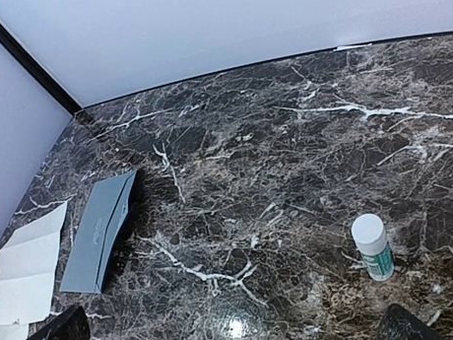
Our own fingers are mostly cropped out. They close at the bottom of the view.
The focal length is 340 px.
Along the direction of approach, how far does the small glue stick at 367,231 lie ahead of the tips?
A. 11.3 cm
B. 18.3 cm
A. 11.3 cm
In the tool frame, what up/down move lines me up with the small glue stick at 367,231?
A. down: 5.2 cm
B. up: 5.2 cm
A. down: 5.2 cm
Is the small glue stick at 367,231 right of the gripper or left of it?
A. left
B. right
B. right
